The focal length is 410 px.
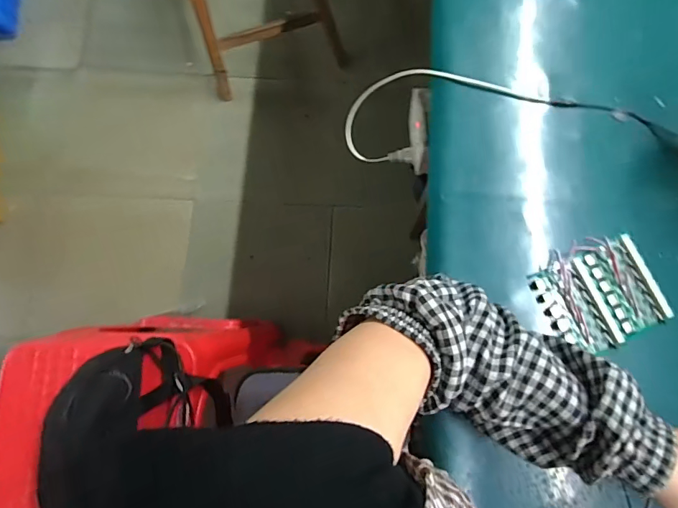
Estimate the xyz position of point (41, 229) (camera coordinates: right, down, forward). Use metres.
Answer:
(-0.811, -0.066, 1.238)

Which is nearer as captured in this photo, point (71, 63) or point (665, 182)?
point (665, 182)

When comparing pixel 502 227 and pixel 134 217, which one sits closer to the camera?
pixel 502 227

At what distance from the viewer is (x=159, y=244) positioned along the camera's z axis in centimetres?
133.4

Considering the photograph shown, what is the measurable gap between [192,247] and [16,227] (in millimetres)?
496

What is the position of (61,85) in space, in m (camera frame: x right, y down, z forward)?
(-0.718, -0.444, 1.171)

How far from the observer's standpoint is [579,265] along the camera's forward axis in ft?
1.38

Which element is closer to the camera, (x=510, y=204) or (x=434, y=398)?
(x=434, y=398)

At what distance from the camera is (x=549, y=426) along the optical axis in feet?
1.06

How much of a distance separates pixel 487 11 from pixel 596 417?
0.46 meters

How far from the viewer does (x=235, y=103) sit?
4.153 feet

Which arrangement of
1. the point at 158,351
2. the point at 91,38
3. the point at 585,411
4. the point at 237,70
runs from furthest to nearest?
the point at 91,38
the point at 237,70
the point at 158,351
the point at 585,411

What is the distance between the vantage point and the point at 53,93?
1164 millimetres

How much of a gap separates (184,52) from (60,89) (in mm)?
338

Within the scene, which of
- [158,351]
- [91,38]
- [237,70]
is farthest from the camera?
[91,38]

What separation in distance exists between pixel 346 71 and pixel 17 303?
1148 mm

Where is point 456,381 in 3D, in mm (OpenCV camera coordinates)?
(92, 99, 311)

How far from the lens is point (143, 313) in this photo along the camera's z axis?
1353mm

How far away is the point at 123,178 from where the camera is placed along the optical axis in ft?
4.15

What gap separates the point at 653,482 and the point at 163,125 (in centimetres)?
134.3

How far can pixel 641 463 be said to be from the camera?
289 mm

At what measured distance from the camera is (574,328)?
40.4 centimetres

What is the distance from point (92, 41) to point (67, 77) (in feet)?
0.87
